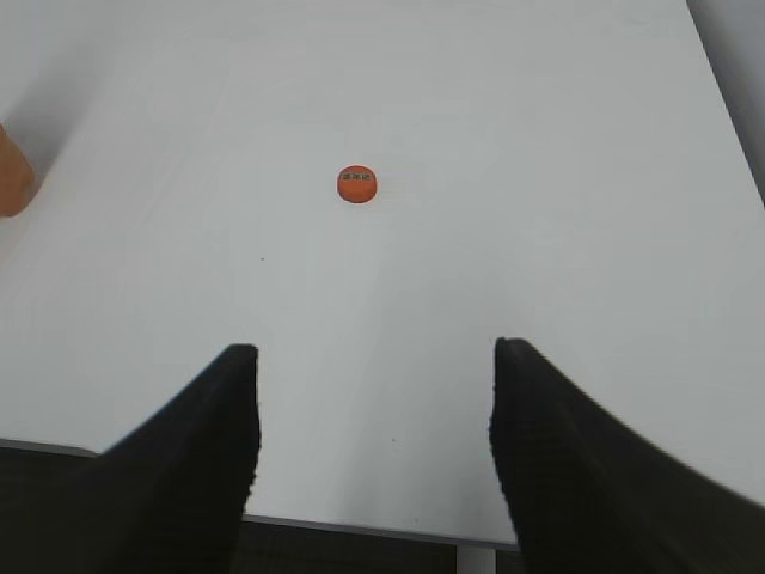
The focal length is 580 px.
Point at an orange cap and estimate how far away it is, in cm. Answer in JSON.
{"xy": [356, 182], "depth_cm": 43.1}
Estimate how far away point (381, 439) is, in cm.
33.7
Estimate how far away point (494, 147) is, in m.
0.480
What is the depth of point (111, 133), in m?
0.470
